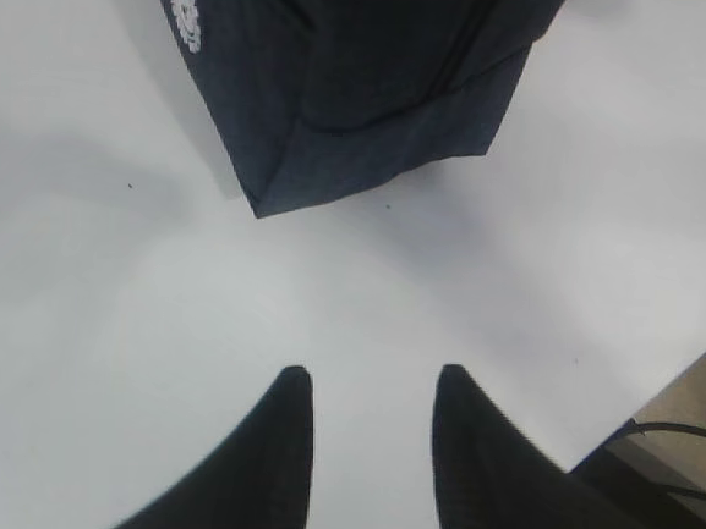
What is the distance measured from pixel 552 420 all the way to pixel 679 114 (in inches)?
7.37

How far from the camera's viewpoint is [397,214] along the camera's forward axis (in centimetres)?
30.4

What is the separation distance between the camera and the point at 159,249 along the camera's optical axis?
28.5 centimetres

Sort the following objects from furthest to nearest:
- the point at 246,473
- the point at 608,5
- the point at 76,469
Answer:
the point at 608,5 → the point at 76,469 → the point at 246,473

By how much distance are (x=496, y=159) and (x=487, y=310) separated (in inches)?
3.18

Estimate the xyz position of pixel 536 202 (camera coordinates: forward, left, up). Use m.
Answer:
(0.316, -0.097, 0.033)

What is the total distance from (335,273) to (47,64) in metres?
0.171

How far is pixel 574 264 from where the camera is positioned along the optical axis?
31.3cm

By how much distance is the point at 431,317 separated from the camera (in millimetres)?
298

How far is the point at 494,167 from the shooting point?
0.316 meters

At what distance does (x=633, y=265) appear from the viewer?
31.8 centimetres

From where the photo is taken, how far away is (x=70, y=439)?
0.268m

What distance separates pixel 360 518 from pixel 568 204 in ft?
0.620

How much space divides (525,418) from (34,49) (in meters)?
0.298

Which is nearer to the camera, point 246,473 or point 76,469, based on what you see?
point 246,473

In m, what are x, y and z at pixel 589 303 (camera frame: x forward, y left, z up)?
(0.311, -0.122, -0.020)

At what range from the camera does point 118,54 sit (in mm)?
298

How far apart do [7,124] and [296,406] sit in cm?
25.7

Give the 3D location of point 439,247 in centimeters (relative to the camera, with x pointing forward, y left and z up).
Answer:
(30.4, -4.4, 0.9)

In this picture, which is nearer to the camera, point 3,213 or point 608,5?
point 3,213

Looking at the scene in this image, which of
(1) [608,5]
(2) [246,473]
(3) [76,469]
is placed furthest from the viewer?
(1) [608,5]

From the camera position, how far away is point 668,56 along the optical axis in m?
0.342

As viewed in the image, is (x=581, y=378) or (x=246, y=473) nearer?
(x=246, y=473)
